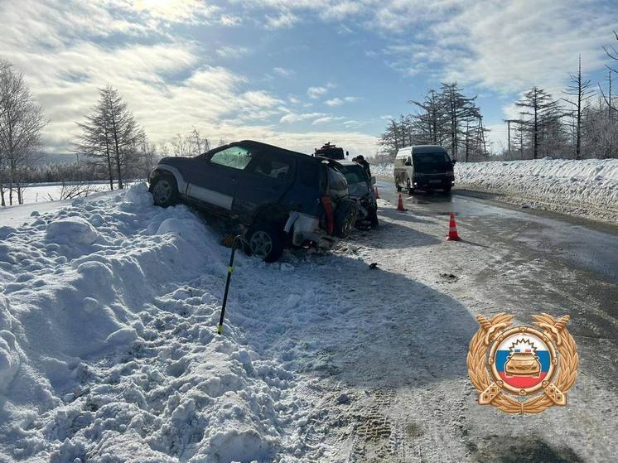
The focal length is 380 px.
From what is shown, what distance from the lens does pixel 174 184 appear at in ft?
27.5

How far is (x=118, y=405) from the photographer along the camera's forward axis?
10.2ft

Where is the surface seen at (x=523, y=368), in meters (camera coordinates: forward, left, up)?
(3.33, -1.86, -1.19)

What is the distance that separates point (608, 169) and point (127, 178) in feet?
160

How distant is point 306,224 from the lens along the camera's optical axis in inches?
285

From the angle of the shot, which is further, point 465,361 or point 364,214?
point 364,214

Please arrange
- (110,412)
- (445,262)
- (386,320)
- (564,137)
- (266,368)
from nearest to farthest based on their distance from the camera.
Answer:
1. (110,412)
2. (266,368)
3. (386,320)
4. (445,262)
5. (564,137)

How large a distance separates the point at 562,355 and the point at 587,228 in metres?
8.73

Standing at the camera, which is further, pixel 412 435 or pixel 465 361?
pixel 465 361

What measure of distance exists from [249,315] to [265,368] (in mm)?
1441

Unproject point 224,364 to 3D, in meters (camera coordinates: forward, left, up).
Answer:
(3.65, 0.80, -1.26)

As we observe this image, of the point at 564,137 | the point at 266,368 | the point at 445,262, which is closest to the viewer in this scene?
the point at 266,368

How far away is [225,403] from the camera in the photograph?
312 centimetres

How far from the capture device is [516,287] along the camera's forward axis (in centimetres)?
614

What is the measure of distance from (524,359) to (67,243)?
586 cm

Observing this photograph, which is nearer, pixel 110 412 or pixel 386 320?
pixel 110 412

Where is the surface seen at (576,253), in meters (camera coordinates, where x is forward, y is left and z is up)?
(8.00, -5.57, -0.45)

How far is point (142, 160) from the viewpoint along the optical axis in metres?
50.7

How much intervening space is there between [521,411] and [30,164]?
4792cm

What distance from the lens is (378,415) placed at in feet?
10.9

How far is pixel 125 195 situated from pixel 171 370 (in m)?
5.89

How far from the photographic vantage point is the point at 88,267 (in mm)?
4547

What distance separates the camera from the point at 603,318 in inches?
193
